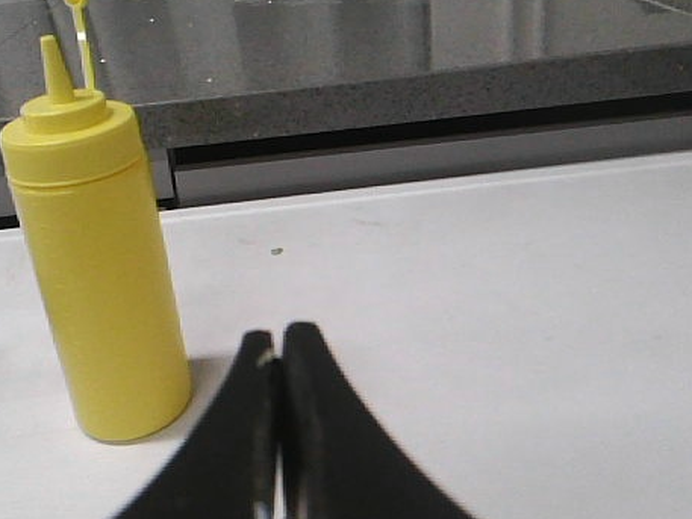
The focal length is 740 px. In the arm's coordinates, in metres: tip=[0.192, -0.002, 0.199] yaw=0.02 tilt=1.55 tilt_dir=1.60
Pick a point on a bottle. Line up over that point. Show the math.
Bottle: at (76, 162)
Where the gripper would land: below the picture
Offset right in the picture ≈ -0.094 m
Offset up in the picture ≈ 0.198 m
Picture right, in the arm's axes = (cos(yaw), sin(yaw)) = (cos(0.02), sin(0.02)) = (1.000, 0.020)
Picture up, in the arm's axes = (-sin(yaw), cos(yaw)) = (-0.020, 1.000)
Move = offset right · picture right + offset up · picture up = -0.094 · (1.000, 0.020) + 0.198 · (-0.020, 1.000) = (-0.098, 0.196) m
Goal = tip + move = (0.192, -0.002) + (-0.098, 0.196) = (0.094, 0.194) m
Distance to move = √((-0.098)² + 0.196²) = 0.219 m
Lined up already (within 0.02 m)? 0.219 ≥ 0.02, so no
